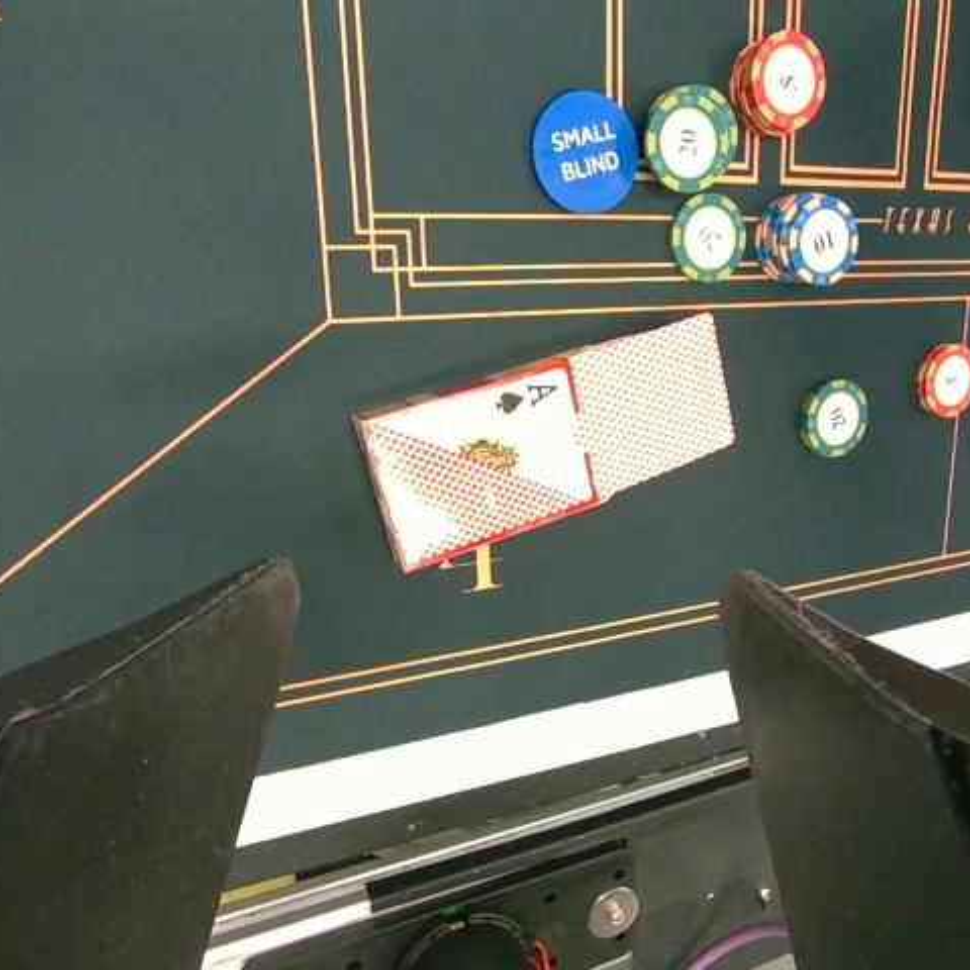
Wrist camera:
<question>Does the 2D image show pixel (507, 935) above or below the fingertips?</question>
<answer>Below</answer>
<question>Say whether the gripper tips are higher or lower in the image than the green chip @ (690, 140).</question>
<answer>Lower</answer>
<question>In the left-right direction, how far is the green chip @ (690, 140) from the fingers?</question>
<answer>Right by 0.068 meters</answer>
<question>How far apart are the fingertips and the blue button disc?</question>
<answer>0.245 meters</answer>
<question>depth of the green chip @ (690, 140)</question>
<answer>0.334 meters</answer>
